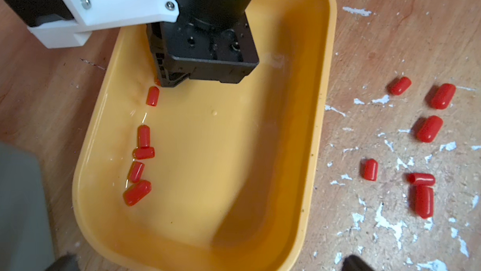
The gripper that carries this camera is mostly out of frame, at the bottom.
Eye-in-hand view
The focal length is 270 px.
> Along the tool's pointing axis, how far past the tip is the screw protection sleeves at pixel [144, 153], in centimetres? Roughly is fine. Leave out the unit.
15
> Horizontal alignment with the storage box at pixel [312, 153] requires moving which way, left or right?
right
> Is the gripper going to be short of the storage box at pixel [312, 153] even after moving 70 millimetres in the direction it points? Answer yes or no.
yes
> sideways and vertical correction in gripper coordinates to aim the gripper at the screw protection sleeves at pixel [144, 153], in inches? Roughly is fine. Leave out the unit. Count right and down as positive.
-2, 2
